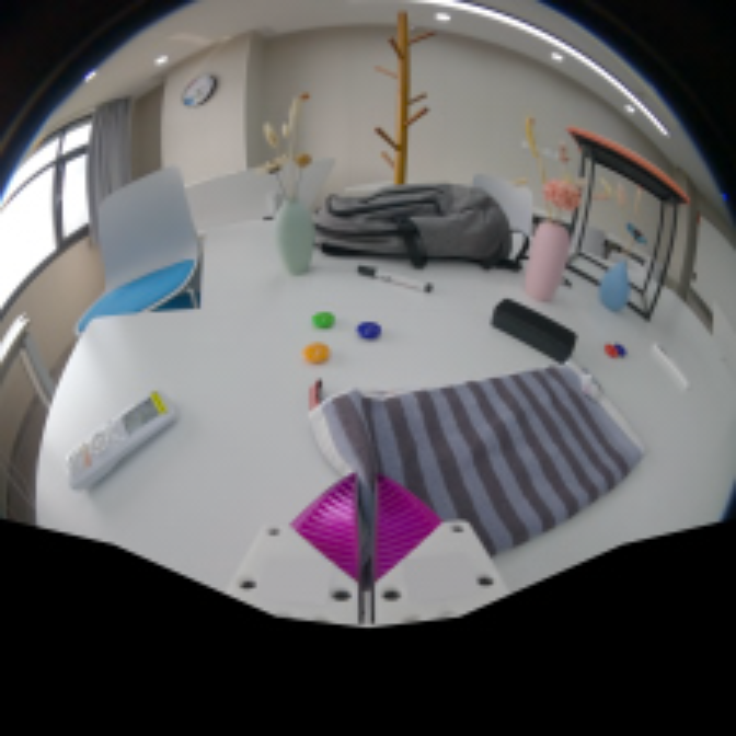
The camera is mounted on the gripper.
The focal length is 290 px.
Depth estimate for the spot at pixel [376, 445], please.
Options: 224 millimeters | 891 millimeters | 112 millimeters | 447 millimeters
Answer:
224 millimeters
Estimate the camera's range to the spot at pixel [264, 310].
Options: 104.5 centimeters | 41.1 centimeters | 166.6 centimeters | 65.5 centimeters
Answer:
41.1 centimeters
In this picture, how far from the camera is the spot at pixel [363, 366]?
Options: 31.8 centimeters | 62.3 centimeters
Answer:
31.8 centimeters
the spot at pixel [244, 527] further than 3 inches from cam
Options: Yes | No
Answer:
Yes
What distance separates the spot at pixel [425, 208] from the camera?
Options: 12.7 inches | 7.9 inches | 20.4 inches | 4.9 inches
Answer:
20.4 inches
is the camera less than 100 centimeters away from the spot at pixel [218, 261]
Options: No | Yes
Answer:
Yes
